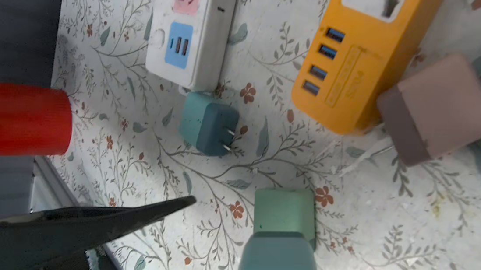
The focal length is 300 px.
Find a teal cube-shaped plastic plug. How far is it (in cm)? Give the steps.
Pixel: (210, 118)
Edge pixels: (200, 151), (215, 100)
Span in pixels = √((215 − 200)² + (151 − 100)²) = 53 px
Actual span ≈ 4.2 cm
Depth = focal length × actual span ÷ span in pixels = 300 × 4.2 ÷ 53 = 23.8 cm
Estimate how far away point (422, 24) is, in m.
0.16
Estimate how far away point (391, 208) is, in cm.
18.5
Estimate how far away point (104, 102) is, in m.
0.41
